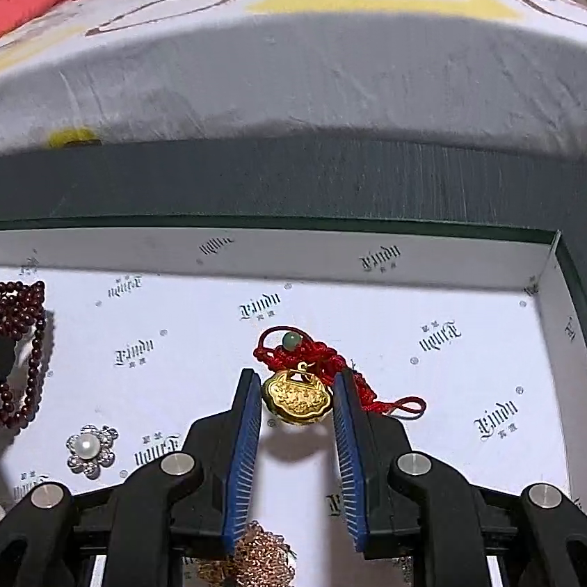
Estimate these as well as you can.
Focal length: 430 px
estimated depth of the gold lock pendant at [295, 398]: 5 inches
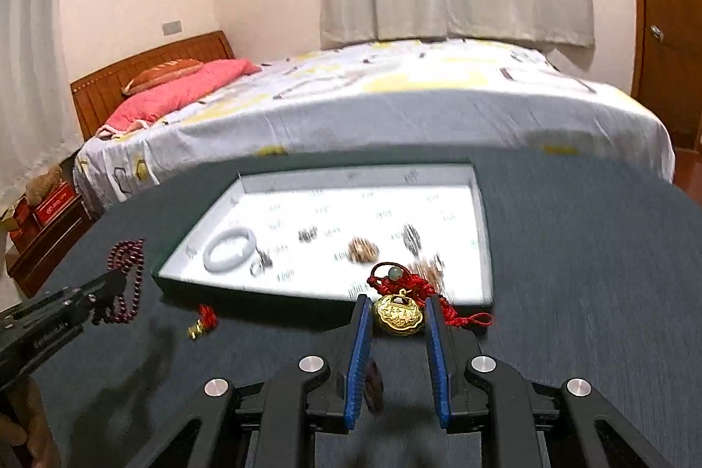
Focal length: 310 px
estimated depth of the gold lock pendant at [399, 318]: 5 inches
